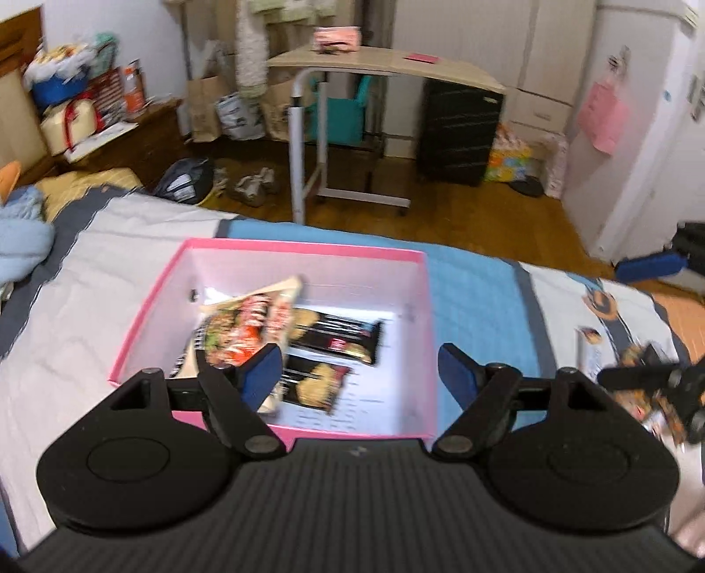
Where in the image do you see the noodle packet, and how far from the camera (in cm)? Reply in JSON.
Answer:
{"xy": [246, 326], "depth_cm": 31.3}

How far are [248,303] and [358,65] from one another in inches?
25.29

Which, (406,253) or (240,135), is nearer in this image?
(406,253)

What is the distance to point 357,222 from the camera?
4.193ft

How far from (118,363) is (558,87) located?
1.94 m

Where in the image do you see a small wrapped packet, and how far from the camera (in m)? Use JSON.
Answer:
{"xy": [588, 348], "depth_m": 0.370}

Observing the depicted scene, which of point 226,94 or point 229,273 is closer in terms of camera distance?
point 229,273

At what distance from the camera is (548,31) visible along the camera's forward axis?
1.06 meters

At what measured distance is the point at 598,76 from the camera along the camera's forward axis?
1043 mm

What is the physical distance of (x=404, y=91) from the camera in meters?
1.41

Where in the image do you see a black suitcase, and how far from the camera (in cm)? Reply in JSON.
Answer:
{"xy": [458, 132], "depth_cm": 133.0}

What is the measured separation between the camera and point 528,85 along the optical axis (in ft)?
4.26

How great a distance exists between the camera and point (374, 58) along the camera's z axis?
751mm

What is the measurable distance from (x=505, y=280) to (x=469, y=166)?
3.731ft

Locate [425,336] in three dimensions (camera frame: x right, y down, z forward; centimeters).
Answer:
(6.4, 5.8, 30.1)

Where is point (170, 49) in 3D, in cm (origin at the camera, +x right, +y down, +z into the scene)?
(-88.3, -106.3, 109.7)

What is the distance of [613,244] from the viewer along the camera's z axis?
114.5 centimetres

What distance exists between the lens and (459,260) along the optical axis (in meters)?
0.52

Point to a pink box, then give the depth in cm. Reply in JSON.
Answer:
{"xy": [308, 253], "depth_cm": 36.7}

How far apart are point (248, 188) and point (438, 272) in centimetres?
106.8

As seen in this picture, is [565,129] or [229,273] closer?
[229,273]

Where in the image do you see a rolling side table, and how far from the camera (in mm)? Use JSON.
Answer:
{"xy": [383, 66], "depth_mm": 681}
